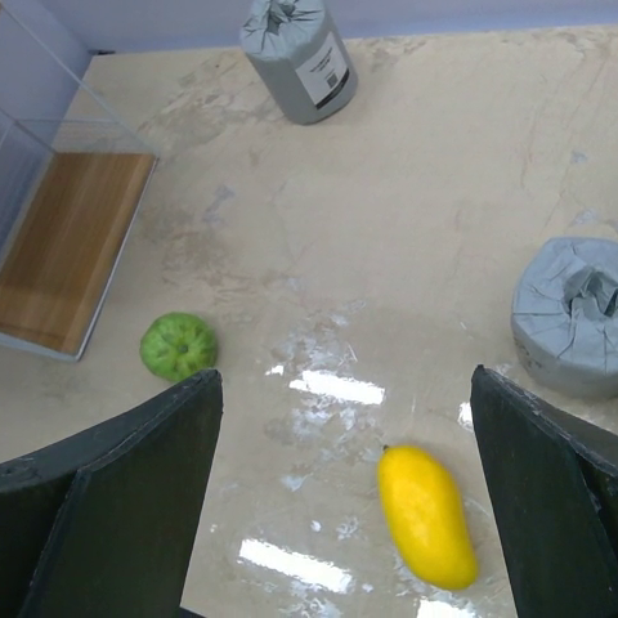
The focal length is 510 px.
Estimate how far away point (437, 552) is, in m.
0.392
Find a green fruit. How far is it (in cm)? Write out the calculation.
Pixel: (179, 346)
Endpoints: (144, 360), (212, 329)
Size in the image = √((212 − 144)² + (360 − 329)²) = 75 px
True size ≈ 7.4 cm
Depth = focal length × true size / size in the image = 510 × 7.4 / 75 = 50.3 cm
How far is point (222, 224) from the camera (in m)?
0.630
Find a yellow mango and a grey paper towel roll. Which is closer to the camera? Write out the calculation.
Yellow mango: pixel (422, 507), depth ≈ 40.1 cm
Grey paper towel roll: pixel (291, 41), depth ≈ 53.7 cm
Depths: 40.1 < 53.7
Closer to the camera: yellow mango
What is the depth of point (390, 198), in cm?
57.0
